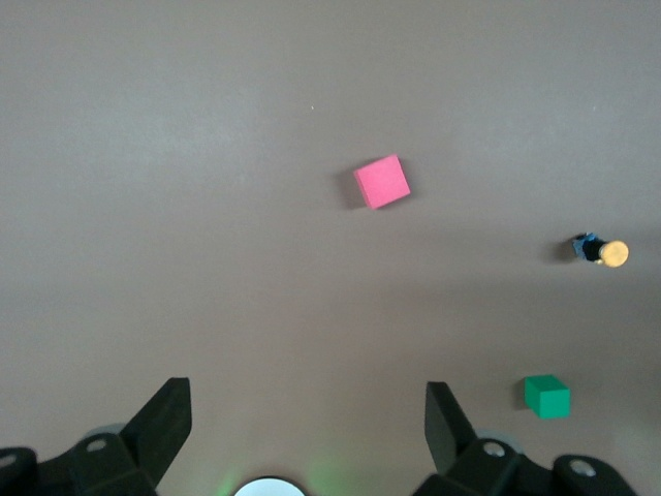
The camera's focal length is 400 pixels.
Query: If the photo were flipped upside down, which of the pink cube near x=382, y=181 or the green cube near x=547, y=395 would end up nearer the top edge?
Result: the green cube
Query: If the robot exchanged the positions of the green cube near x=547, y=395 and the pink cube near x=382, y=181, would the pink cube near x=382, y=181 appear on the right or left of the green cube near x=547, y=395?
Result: right
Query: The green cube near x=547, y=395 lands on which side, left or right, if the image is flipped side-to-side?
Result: left
